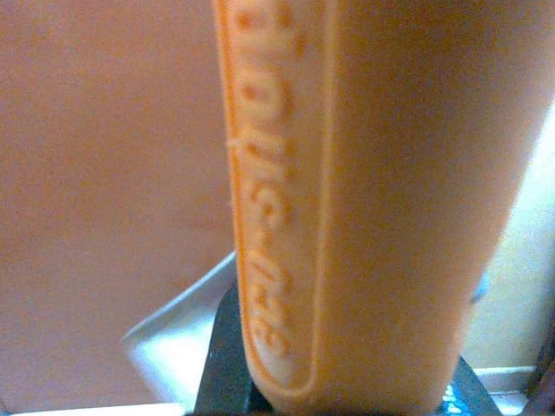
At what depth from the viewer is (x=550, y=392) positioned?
772 mm

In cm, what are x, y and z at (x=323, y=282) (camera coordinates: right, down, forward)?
(0.7, 1.2, 5.7)

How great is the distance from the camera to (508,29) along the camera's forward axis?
3.9cm

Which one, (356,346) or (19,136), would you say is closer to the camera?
(356,346)

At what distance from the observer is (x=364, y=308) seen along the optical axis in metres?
0.057

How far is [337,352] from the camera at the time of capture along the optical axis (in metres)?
0.061

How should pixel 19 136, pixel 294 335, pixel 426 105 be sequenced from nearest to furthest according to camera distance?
pixel 426 105 → pixel 294 335 → pixel 19 136

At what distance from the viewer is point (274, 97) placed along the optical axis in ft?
0.156

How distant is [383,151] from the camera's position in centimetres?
4.5

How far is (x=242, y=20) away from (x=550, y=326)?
970 mm

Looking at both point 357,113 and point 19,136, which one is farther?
point 19,136

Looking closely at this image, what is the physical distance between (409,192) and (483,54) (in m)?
0.018

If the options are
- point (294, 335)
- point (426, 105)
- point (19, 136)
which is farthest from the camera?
point (19, 136)

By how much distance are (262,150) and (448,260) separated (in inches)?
1.24

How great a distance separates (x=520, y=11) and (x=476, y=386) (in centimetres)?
6.0

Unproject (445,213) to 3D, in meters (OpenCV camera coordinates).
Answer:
(0.023, 0.001, 0.049)

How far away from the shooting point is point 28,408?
825mm

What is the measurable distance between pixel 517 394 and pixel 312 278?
1.064m

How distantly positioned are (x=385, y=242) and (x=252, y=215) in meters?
0.021

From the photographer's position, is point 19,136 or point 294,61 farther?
point 19,136

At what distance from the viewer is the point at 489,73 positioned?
41 mm

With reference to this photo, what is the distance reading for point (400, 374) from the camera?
2.42 inches

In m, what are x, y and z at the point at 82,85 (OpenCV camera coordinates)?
(-0.259, -0.164, 0.483)
